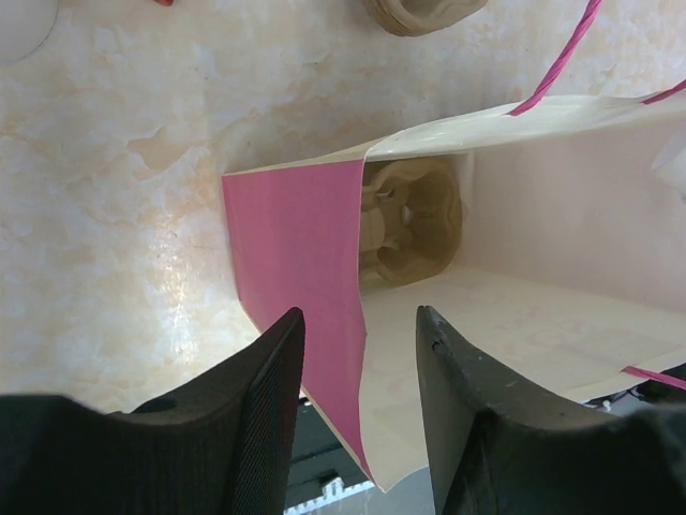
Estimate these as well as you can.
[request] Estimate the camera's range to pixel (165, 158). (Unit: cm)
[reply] 35.9 cm
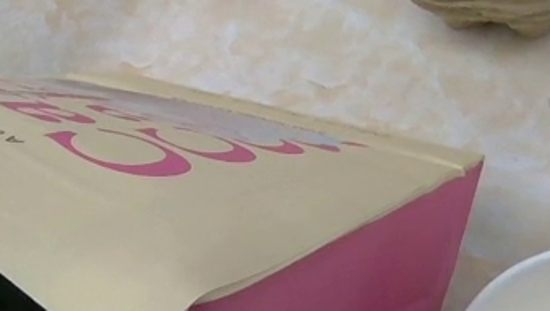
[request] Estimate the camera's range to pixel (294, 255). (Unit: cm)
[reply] 15.0 cm
